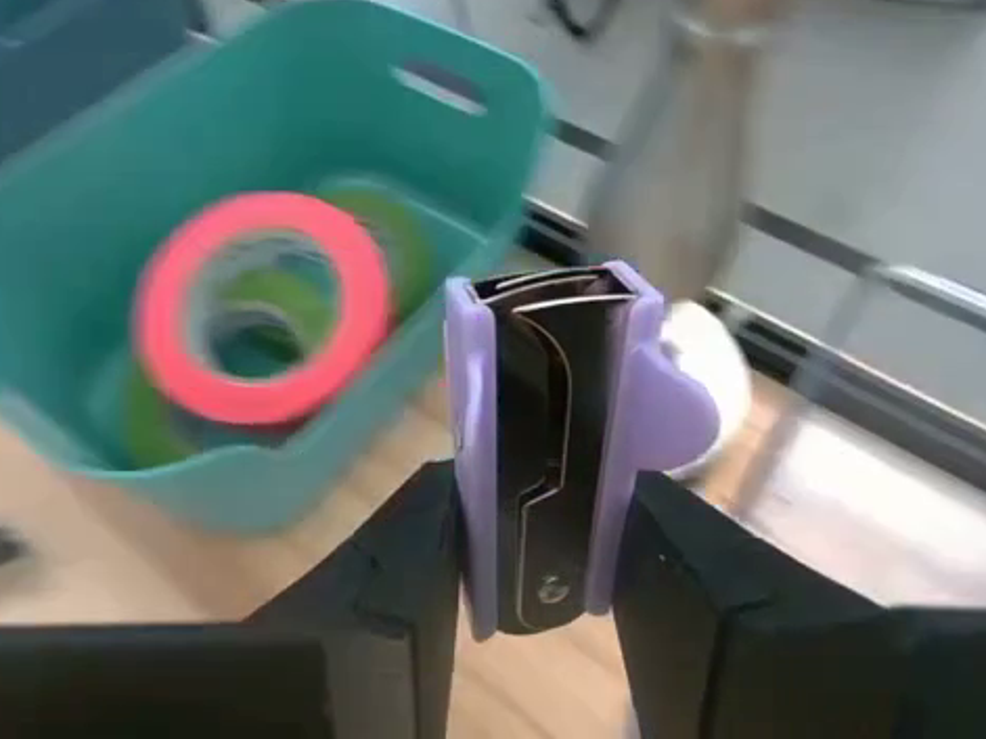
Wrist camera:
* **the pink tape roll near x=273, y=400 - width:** 4.7 in
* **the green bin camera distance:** 16.5 in
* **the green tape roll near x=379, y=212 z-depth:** 16.5 in
